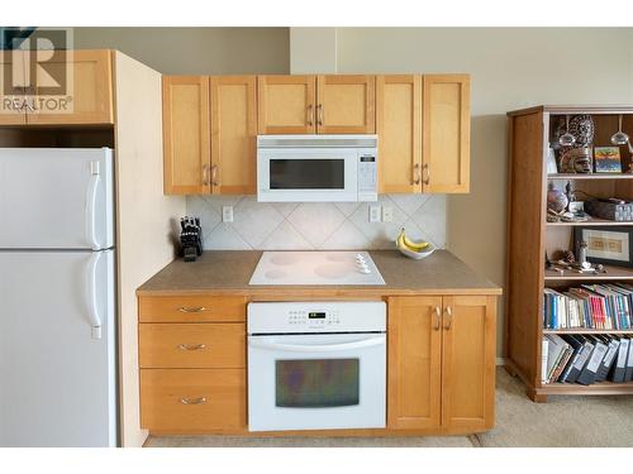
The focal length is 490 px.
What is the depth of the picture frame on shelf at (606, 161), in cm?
286.9
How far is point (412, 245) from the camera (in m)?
2.934
